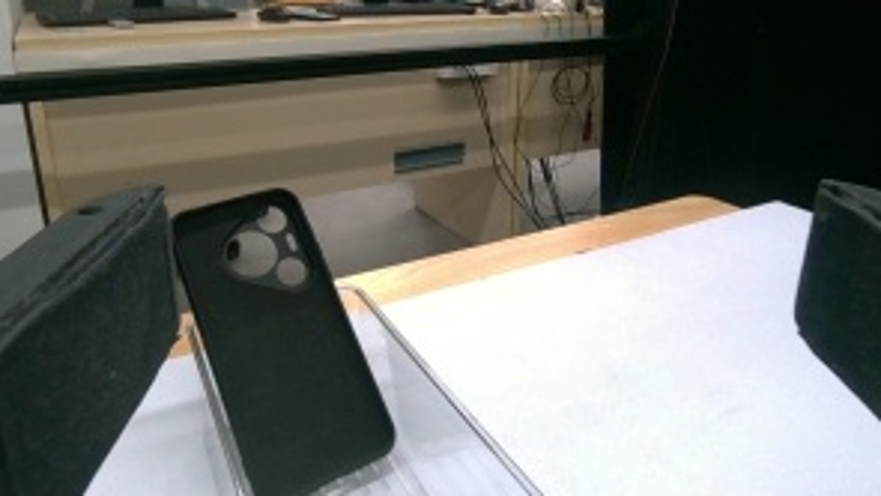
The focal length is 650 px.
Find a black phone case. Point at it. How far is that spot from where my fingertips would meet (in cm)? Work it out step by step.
Where the fingertips would meet: pixel (471, 210), depth ≈ 11.4 cm
Black phone case: pixel (303, 401), depth ≈ 34.1 cm
Forward = object depth - fingertip depth = 34.1 - 11.4 = 22.7 cm
Right of the fingertips ≈ -7.0 cm
Down from the fingertips ≈ 11.6 cm
Distance = √(forward² + right² + down²) = √(22.7² + (-7.0)² + 11.6²) = 26.4 cm
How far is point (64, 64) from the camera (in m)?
1.24
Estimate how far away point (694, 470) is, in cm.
34.4
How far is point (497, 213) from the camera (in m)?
2.00
